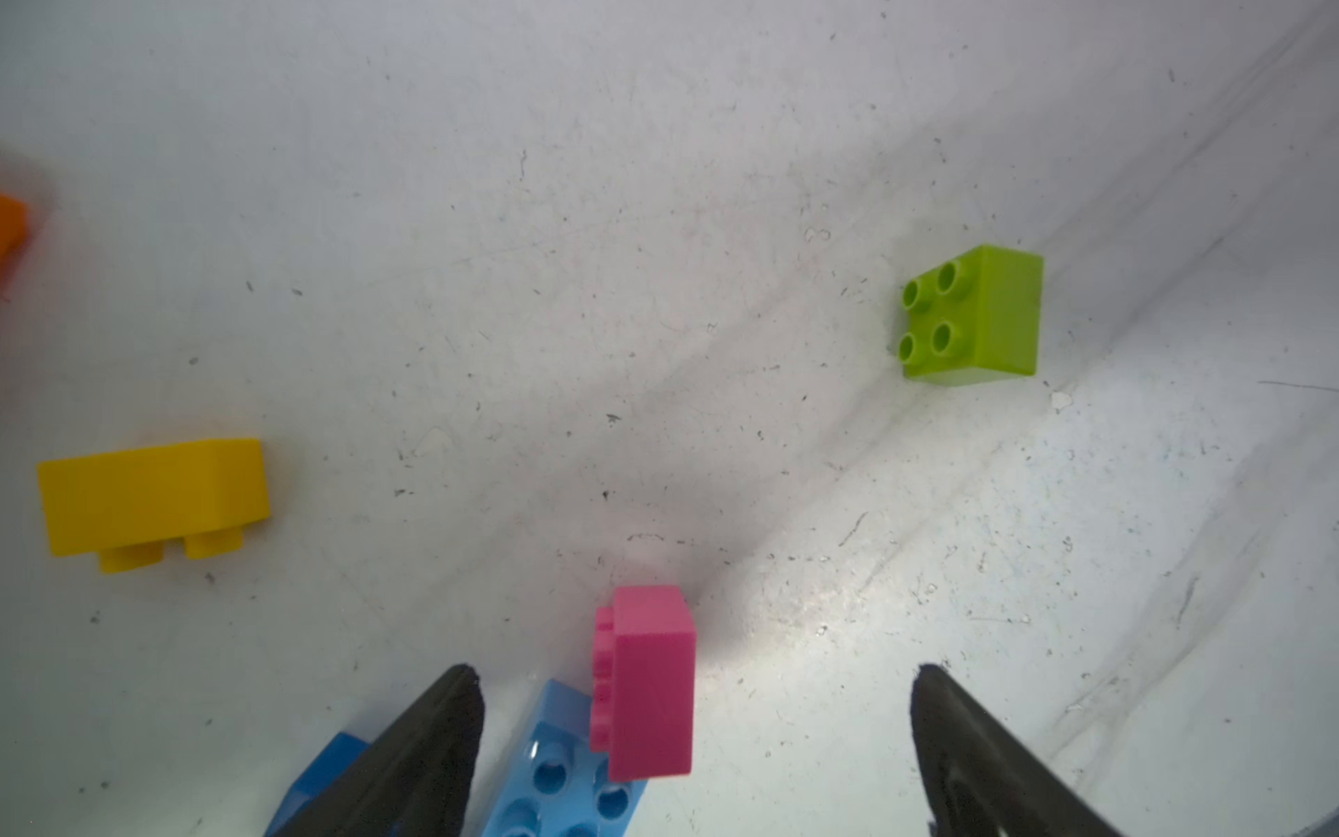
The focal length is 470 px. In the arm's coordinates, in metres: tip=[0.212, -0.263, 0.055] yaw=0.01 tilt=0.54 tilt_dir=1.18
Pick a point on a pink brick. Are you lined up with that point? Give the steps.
Pink brick: pixel (644, 655)
Where the gripper would land: (681, 658)
Offset right in the image ≈ -0.009 m
Offset up in the image ≈ 0.001 m
Image right, in the arm's axes = (cos(yaw), sin(yaw)) = (cos(0.01), sin(0.01)) = (1.000, 0.010)
Image up, in the arm's axes = (-sin(yaw), cos(yaw)) = (-0.010, 1.000)
Move = offset right × image right + offset up × image up = -0.009 × (1.000, 0.010) + 0.001 × (-0.010, 1.000) = (-0.009, 0.001) m
Target = tip + move = (0.212, -0.263) + (-0.009, 0.001) = (0.203, -0.262) m
Length of the move = √((-0.009)² + 0.001²) = 0.009 m
Lined up (within 0.02 m)? 0.009 < 0.02, so yes
